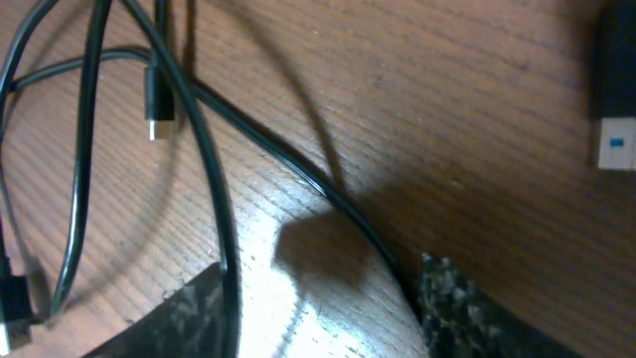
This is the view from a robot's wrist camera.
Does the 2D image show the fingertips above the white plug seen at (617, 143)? No.
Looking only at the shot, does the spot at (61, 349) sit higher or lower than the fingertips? The spot at (61, 349) is lower in the shot.
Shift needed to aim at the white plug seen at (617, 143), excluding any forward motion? 7.7cm to the right and 4.5cm up in the end effector's frame.
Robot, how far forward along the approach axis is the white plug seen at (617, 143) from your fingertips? About 0.6cm along the axis.
